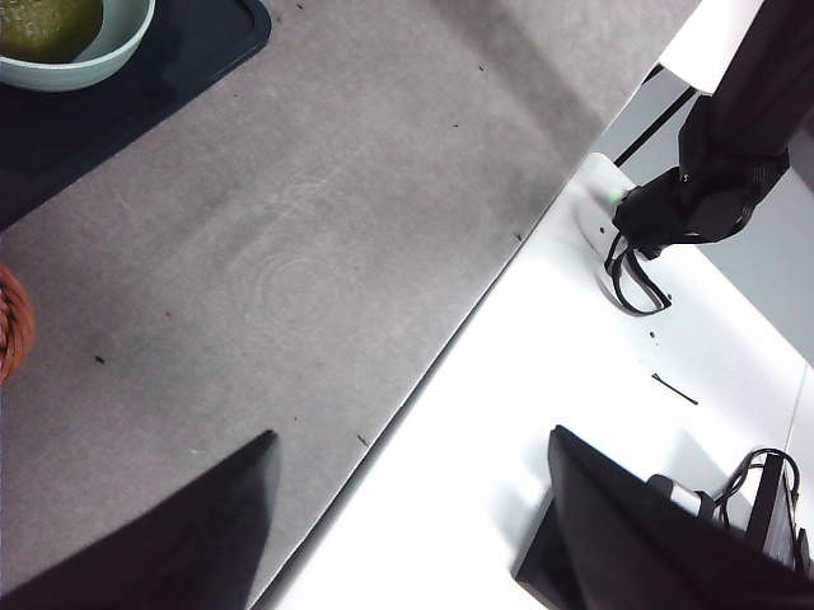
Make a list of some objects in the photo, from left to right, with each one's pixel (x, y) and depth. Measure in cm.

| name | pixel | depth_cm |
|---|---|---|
| orange rope coil | [17, 311] | 25.5 |
| green avocado | [37, 31] | 31.7 |
| dark tray | [48, 141] | 33.7 |
| light green bowl | [125, 24] | 36.8 |

